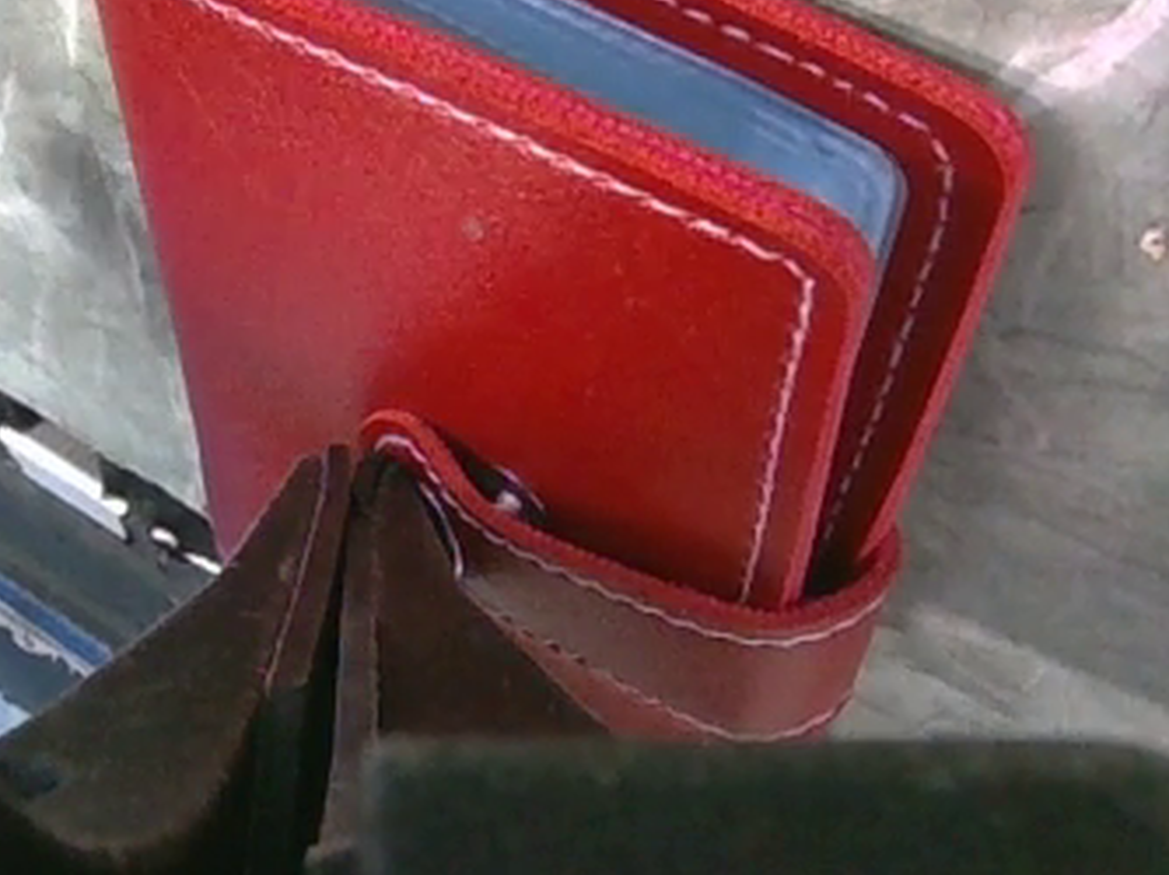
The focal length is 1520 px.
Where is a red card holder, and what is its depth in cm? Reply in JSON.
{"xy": [488, 285], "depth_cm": 11.1}
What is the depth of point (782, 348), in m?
0.096
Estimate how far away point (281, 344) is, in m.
0.139
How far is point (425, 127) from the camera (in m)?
0.104
